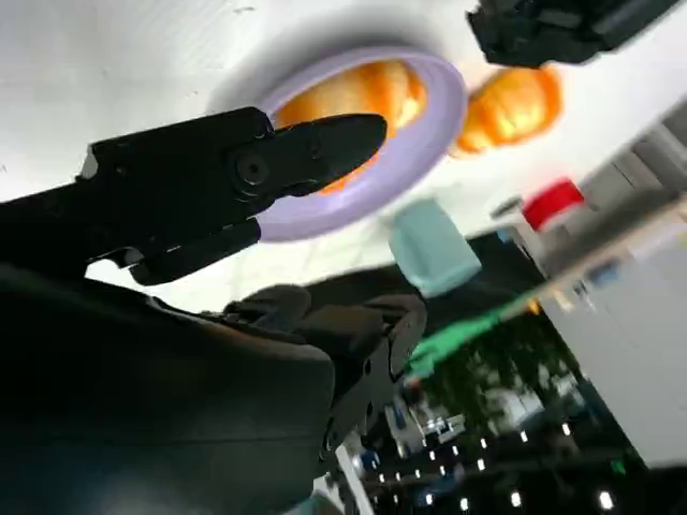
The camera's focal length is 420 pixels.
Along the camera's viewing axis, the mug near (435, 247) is 47.6 cm out.
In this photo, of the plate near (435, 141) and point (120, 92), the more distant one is the plate near (435, 141).
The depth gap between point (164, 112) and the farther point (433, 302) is 77.3 cm.
